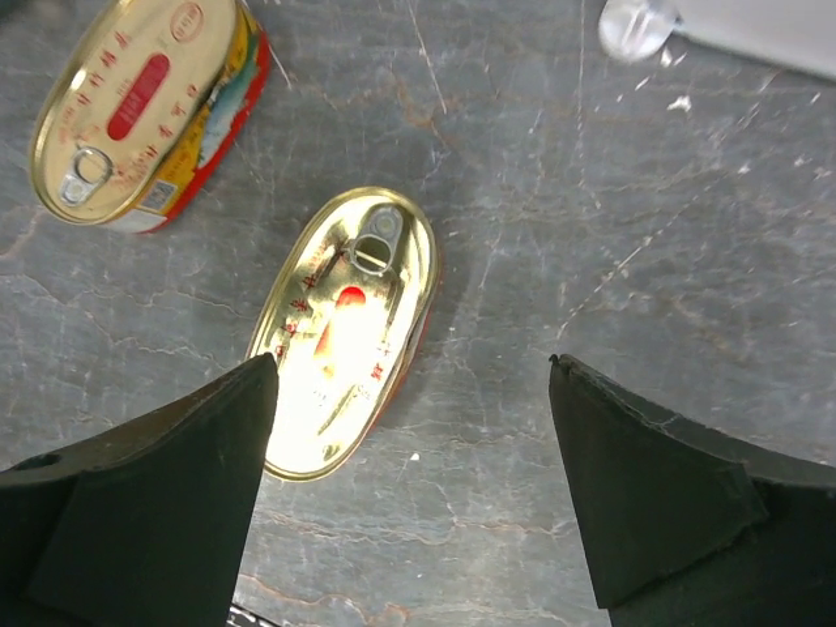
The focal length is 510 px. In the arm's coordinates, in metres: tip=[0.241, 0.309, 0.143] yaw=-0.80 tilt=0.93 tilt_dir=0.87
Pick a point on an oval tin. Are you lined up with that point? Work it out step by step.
Oval tin: at (341, 325)
Going straight down, the gripper lands at: (445, 355)
Error right in the image ≈ -0.048 m
Error up in the image ≈ 0.016 m
Image right, in the arm's axes = (cos(yaw), sin(yaw)) = (cos(-0.80), sin(-0.80)) = (0.697, -0.717)
Image up, in the arm's axes = (-sin(yaw), cos(yaw)) = (0.717, 0.697)
Move = error right · image right + error up · image up = -0.048 · (0.697, -0.717) + 0.016 · (0.717, 0.697) = (-0.022, 0.046) m
New position = tip + move = (0.241, 0.309) + (-0.022, 0.046) = (0.219, 0.355) m
Length of the move = √((-0.022)² + 0.046²) = 0.051 m
Lined up (within 0.02 m)? 0.051 ≥ 0.02, so no
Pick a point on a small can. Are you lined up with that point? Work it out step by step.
Small can: at (152, 98)
Going straight down, the gripper lands at: (445, 355)
Error right in the image ≈ -0.145 m
Error up in the image ≈ 0.130 m
Image right, in the arm's axes = (cos(yaw), sin(yaw)) = (cos(-0.80), sin(-0.80)) = (0.697, -0.717)
Image up, in the arm's axes = (-sin(yaw), cos(yaw)) = (0.717, 0.697)
Move = error right · image right + error up · image up = -0.145 · (0.697, -0.717) + 0.130 · (0.717, 0.697) = (-0.008, 0.195) m
New position = tip + move = (0.241, 0.309) + (-0.008, 0.195) = (0.233, 0.504) m
Length of the move = √((-0.008)² + 0.195²) = 0.195 m
Lined up (within 0.02 m)? 0.195 ≥ 0.02, so no
